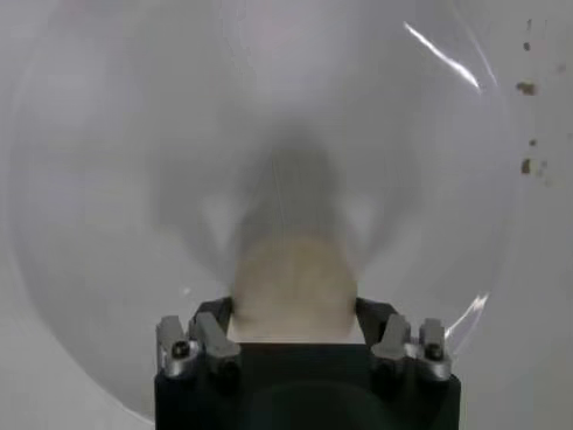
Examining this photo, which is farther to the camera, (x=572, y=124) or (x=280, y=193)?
(x=572, y=124)

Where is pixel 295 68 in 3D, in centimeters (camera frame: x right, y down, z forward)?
(0.6, -9.4, 24.7)

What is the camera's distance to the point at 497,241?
271mm

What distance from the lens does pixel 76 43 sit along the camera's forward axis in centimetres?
21.6

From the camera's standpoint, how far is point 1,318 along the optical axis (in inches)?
9.24

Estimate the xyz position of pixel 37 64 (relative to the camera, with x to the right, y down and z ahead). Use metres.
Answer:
(-0.141, -0.085, 0.212)

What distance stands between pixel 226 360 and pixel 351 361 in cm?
5.0

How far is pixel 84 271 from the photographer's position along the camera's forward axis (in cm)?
23.4

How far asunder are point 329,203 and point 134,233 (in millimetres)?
128

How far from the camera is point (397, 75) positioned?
25.2 centimetres

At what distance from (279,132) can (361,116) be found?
0.182 ft

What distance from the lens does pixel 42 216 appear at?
0.225 meters

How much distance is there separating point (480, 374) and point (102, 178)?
29.1cm

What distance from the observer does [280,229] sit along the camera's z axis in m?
0.253

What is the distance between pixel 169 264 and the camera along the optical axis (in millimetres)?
244

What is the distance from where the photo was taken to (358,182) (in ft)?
0.847

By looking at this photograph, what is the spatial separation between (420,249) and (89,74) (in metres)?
0.239

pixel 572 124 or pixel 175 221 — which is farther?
pixel 572 124

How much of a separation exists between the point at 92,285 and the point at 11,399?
9.1cm

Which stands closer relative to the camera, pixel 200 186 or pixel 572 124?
pixel 200 186

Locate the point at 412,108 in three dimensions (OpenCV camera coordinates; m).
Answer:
(0.084, -0.071, 0.256)
